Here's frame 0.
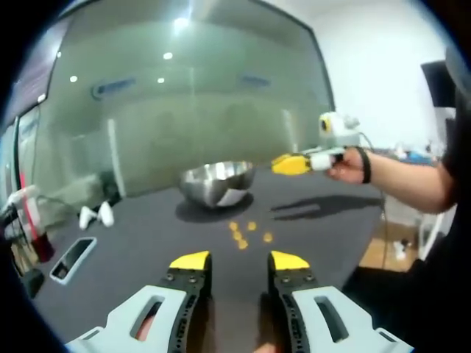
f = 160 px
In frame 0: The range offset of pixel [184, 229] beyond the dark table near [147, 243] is 0.047 m.
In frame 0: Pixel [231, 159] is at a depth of 0.856 m.
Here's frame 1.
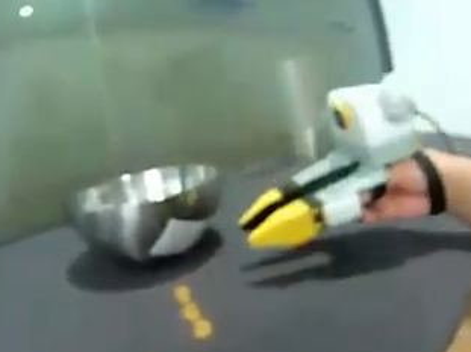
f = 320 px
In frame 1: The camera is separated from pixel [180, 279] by 0.316 m.
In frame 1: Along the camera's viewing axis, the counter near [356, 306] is 0.229 m out.
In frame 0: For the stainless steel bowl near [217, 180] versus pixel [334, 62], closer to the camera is the stainless steel bowl near [217, 180].
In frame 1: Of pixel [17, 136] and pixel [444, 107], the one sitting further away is pixel [444, 107].
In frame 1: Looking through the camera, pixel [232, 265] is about 0.333 m away.
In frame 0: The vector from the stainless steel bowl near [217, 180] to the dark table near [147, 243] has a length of 0.187 m.
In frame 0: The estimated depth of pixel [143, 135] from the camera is 0.603 m.
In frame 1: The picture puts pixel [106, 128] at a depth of 0.736 m.
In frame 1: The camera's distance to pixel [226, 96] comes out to 0.936 m.
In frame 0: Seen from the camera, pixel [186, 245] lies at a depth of 0.239 m.
